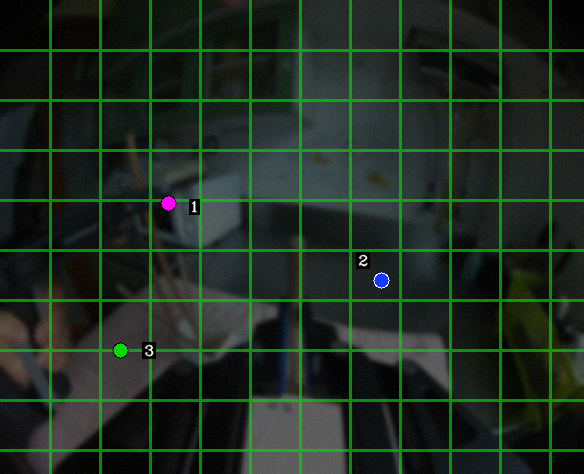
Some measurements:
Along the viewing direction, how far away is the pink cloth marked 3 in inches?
around 13.6 inches

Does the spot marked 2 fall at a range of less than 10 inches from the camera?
no

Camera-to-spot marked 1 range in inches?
around 29.8 inches

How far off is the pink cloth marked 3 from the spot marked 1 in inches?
around 22.8 inches

